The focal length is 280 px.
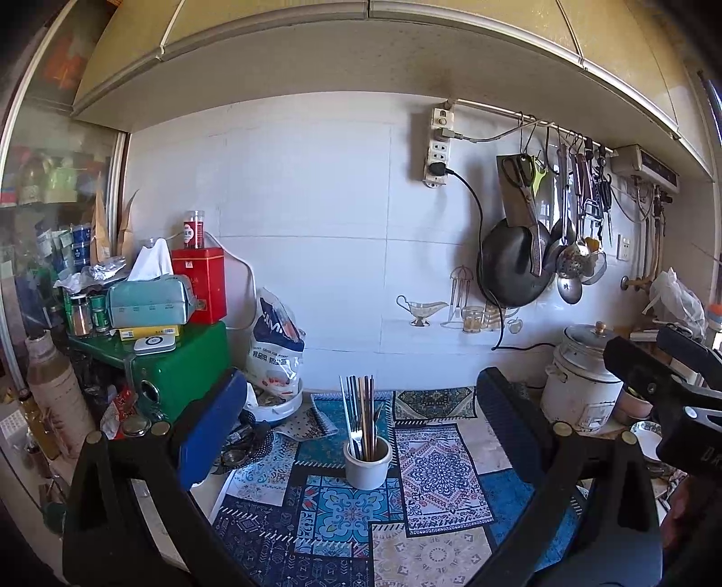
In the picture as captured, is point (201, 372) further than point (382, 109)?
No

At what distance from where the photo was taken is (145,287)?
0.471 m

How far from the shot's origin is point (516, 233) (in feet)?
1.834

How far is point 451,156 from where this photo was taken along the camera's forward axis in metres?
0.600

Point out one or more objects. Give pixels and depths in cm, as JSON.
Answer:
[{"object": "tissue box", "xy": [149, 300], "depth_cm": 47.2}, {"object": "patterned cloth", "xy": [352, 510], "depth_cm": 39.6}, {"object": "red tin", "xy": [201, 282], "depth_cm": 60.1}, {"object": "green box", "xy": [181, 361], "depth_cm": 46.3}]

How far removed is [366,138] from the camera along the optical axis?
1.973 feet

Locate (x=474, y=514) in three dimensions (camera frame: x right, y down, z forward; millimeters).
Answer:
(214, 425, 367)

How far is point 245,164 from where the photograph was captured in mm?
621

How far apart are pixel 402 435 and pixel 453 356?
0.251 m

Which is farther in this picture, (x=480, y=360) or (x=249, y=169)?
(x=480, y=360)

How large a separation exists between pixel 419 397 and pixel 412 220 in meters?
0.474

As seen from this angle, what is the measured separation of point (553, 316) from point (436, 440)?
1.615 feet

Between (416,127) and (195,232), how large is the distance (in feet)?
2.000

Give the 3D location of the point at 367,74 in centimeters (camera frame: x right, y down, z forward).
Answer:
(1.2, -48.1, 48.0)

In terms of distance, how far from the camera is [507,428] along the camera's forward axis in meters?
0.082

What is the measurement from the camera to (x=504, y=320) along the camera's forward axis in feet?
2.259

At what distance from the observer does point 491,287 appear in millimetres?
609

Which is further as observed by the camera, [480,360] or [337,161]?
[480,360]
